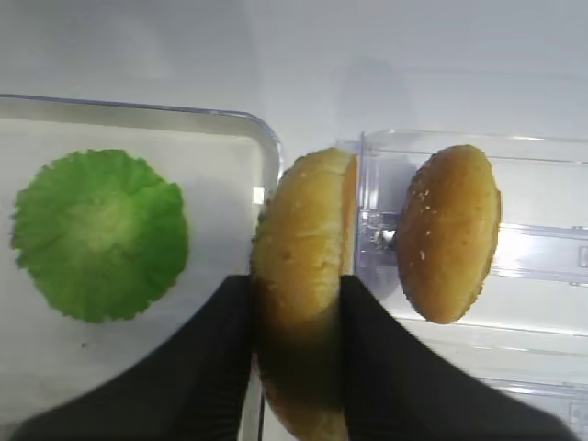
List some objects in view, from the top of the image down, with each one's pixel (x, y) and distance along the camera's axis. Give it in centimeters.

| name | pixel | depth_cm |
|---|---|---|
| white tray | [224, 163] | 30.5 |
| green lettuce | [100, 234] | 30.5 |
| clear plastic container | [526, 334] | 29.4 |

